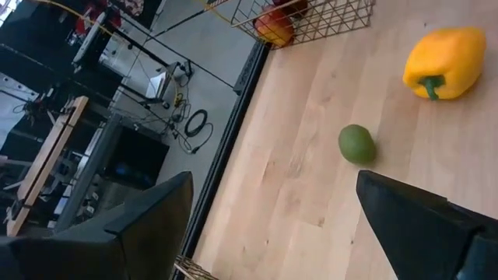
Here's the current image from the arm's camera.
Would pushing the yellow pepper at pixel [443, 67] to the right, as seen from the camera, move it toward the smooth green oval fruit at pixel [356, 145]? no
With 12 o'clock as straight ahead, which is closer to the direction of the yellow pepper at pixel [443, 67] for a viewer at the camera looking where it looks: 9 o'clock or 3 o'clock? 3 o'clock
If this photo were rotated 180 degrees, which would then sit nearer the top edge, the smooth green oval fruit at pixel [356, 145] or the yellow pepper at pixel [443, 67]? the smooth green oval fruit
After exchanging the two side halves of this picture, would the left half contain the smooth green oval fruit at pixel [356, 145]? yes
